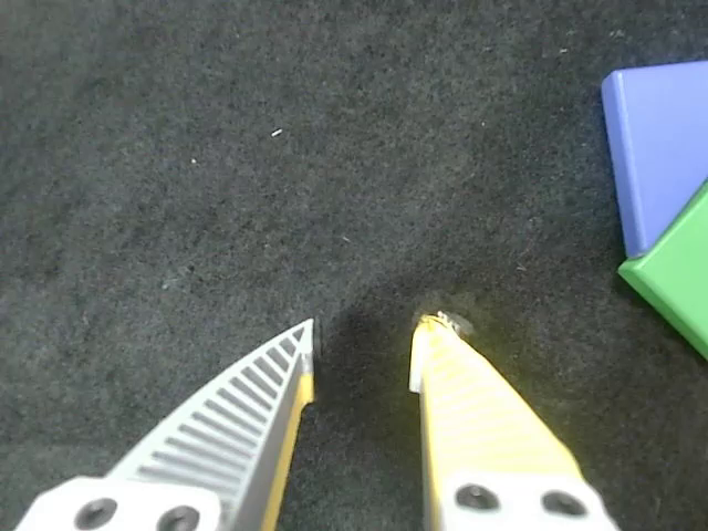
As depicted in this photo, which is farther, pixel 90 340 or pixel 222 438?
pixel 90 340

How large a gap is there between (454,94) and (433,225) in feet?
0.12

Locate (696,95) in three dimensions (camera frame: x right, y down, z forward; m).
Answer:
(0.089, -0.041, 0.125)

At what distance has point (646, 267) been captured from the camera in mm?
123

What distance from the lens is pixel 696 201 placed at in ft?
0.40

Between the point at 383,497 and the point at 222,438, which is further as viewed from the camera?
the point at 383,497

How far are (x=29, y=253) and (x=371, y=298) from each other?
3.78 inches

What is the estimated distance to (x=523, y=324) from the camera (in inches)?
5.23

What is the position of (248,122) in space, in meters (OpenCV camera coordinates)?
(-0.026, -0.038, 0.138)

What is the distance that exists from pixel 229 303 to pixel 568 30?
0.381 ft

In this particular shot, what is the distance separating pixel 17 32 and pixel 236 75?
65 millimetres

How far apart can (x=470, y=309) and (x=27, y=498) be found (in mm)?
133

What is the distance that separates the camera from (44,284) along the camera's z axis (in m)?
0.14

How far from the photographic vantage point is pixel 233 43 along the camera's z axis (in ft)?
0.45

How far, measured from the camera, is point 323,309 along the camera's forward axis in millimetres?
136

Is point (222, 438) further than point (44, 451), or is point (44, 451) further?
point (44, 451)

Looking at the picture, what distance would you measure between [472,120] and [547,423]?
0.270ft

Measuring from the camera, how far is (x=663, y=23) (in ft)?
0.44

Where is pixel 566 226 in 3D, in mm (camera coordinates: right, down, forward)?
(59, -9, 133)

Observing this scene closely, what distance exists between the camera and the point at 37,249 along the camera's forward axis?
0.14 m

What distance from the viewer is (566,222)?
133mm
